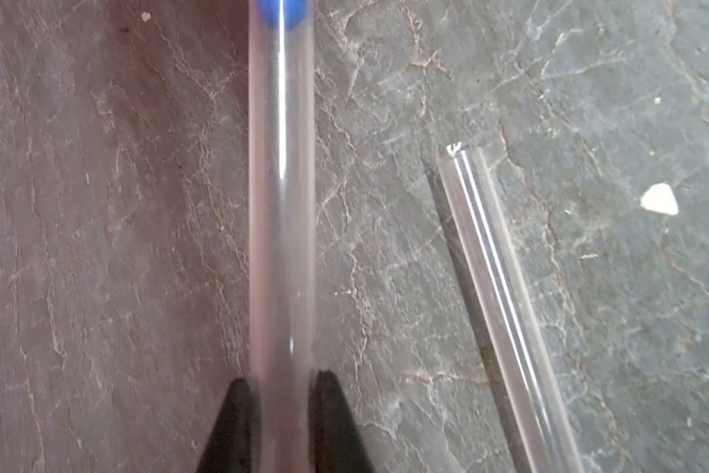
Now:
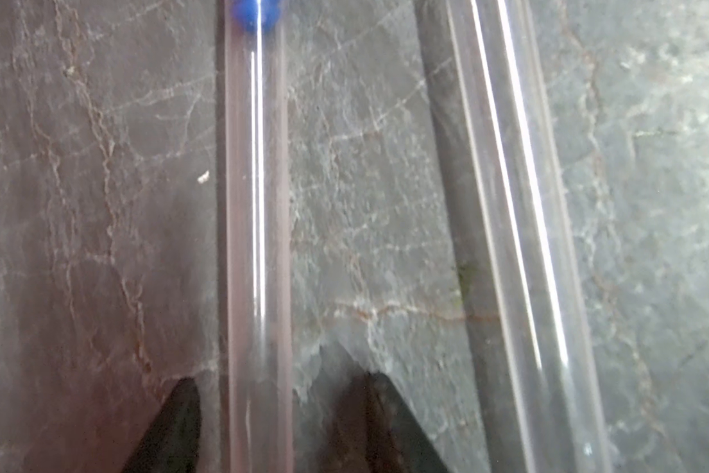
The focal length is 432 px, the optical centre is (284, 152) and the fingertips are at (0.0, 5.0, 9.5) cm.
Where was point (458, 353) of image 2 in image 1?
[488, 405]
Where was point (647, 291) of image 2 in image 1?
[604, 361]
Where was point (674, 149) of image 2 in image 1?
[608, 266]
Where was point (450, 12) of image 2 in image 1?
[446, 185]
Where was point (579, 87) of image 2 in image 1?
[540, 227]
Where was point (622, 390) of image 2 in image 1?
[598, 428]
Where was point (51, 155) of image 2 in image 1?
[217, 283]
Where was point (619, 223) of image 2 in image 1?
[579, 316]
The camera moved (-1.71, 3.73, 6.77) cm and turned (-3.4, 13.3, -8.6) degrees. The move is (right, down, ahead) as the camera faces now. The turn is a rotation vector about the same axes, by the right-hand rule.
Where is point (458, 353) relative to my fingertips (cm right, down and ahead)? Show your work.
Same point in image 1: (488, 405)
Lens distortion: small
Corrected for the turn = (488, 405) rotated by (3.4, -13.3, 8.6) degrees = (338, 374)
Shift in x = 338 - 458 = -120 px
Pixels from centre = 338 - 284 = 54 px
Depth = (focal length * move right - pixels from centre * move ahead) / shift = (432 * (-1.71) - 54 * 6.77) / (-120) = (-738.72 - 365.58) / (-120) = -1104.3 / (-120) = 9.2 cm
Right of the camera: about 3.7 cm
Down from the camera: about 4.0 cm
From the fingertips = (right, down, depth) - fingertips = (3.7, 4.0, 9.2) - (0.0, 5.0, 9.5) = (3.7, -1.0, -0.3) cm
Would closing now pinch that exact spot? maybe
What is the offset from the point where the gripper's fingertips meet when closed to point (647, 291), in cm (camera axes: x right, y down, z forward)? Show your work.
Same point in image 1: (604, 361)
Lens distortion: small
Corrected for the turn = (604, 361) rotated by (3.4, -13.3, 8.6) degrees = (437, 340)
Shift in x = 437 - 647 = -210 px
Pixels from centre = 437 - 284 = 153 px
Depth = (focal length * move right - pixels from centre * move ahead) / shift = (432 * (-1.71) - 153 * 6.77) / (-210) = (-738.72 - 1035.81) / (-210) = -1774.53 / (-210) = 8.5 cm
Right of the camera = (x - centre x) * depth / focal length = (647 - 284) * 8.5 / 432 = 7.1 cm
Down from the camera = (y - centre y) * depth / focal length = (291 - 152) * 8.5 / 432 = 2.7 cm
From the fingertips = (right, down, depth) - fingertips = (7.1, 2.7, 8.5) - (0.0, 5.0, 9.5) = (7.1, -2.3, -1.0) cm
Would closing now pinch that exact spot? no
